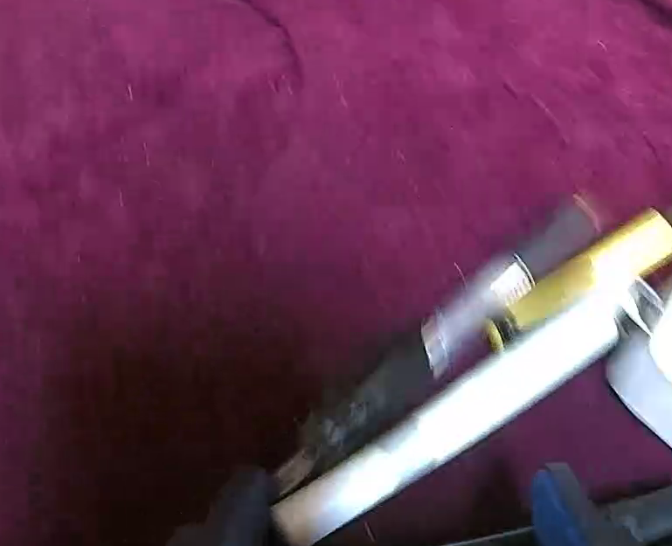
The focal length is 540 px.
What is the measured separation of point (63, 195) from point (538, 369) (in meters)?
0.154

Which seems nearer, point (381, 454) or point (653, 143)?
point (381, 454)

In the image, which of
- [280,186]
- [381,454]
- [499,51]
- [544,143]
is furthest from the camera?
[499,51]

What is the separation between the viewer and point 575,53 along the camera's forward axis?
238 millimetres

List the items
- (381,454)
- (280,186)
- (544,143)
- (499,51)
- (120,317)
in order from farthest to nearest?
(499,51), (544,143), (280,186), (120,317), (381,454)

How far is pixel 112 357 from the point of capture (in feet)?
0.439

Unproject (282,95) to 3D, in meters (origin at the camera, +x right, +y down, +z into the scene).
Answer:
(-0.021, -0.066, 0.192)

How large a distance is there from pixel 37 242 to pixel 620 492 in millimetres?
189

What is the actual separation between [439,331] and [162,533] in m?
0.090

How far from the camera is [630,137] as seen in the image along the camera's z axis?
20.7cm

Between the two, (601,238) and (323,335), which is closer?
(323,335)

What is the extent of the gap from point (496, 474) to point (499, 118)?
0.137m

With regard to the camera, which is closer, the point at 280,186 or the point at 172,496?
the point at 172,496

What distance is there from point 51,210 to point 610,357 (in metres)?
0.181

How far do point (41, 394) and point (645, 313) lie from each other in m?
0.172

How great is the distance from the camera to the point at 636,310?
141mm

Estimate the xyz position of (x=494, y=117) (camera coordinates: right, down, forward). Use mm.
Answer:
(60, -62, 199)

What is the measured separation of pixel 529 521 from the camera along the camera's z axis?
121 mm

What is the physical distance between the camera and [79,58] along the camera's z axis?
0.650ft

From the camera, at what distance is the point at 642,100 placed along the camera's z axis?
22.6cm

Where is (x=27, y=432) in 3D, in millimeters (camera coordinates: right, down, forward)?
(-83, 39, 120)

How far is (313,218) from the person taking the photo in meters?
0.163

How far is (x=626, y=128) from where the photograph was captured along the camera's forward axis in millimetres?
210
